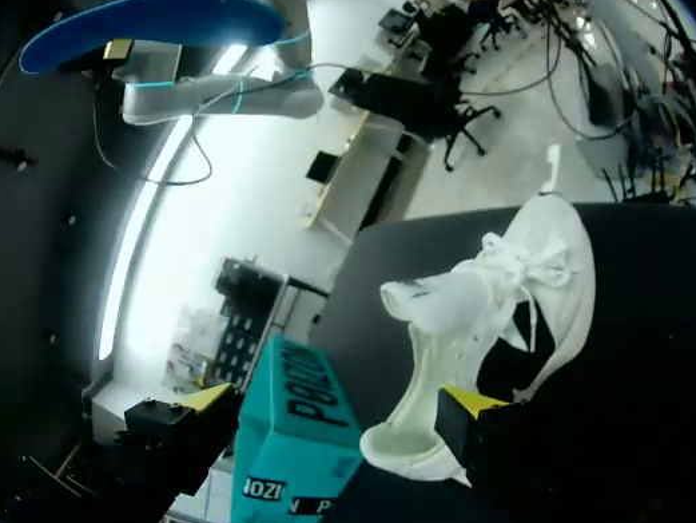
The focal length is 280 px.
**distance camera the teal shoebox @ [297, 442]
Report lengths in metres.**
0.33

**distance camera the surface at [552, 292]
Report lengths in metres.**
0.17

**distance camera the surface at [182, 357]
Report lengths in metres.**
2.89

